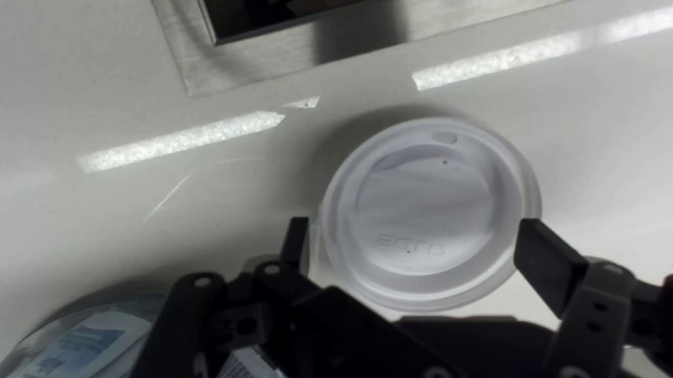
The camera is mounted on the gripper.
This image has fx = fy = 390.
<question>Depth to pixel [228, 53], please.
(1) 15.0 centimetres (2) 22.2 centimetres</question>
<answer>1</answer>
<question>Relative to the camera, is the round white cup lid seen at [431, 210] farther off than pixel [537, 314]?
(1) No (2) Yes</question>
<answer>1</answer>
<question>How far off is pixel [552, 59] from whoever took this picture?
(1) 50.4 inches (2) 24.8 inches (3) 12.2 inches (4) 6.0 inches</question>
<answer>4</answer>
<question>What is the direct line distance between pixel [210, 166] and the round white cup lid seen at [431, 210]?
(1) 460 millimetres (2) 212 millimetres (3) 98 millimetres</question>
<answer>3</answer>
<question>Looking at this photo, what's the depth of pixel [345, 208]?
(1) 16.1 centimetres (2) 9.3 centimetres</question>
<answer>1</answer>
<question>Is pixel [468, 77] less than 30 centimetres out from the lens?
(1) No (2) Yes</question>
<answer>2</answer>
